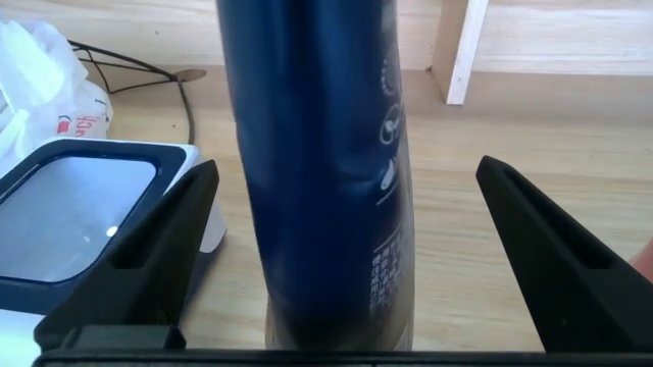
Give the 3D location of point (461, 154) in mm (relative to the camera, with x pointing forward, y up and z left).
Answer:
(286, 24, -116)

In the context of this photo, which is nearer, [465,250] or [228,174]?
[465,250]

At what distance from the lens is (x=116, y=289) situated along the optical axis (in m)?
0.070

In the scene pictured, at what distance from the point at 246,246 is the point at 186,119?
211 mm

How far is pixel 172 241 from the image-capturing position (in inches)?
3.34

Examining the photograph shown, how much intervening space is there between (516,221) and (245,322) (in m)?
0.137

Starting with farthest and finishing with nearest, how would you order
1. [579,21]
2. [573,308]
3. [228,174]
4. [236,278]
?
1. [579,21]
2. [228,174]
3. [236,278]
4. [573,308]

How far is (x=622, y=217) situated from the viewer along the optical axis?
0.741 feet

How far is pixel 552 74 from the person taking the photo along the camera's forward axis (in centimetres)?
39.1

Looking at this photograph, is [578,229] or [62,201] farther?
[62,201]

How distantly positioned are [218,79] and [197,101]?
0.208 ft

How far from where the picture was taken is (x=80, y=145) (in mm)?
185

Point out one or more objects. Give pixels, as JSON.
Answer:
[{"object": "dark blue tube", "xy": [321, 184]}]

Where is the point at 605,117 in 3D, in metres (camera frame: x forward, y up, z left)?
(0.320, 0.062, -0.266)

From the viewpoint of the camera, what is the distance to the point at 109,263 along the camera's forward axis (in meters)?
0.075

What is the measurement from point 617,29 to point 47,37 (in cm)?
55.6

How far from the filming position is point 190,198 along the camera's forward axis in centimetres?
9.9

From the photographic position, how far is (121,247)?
79 millimetres
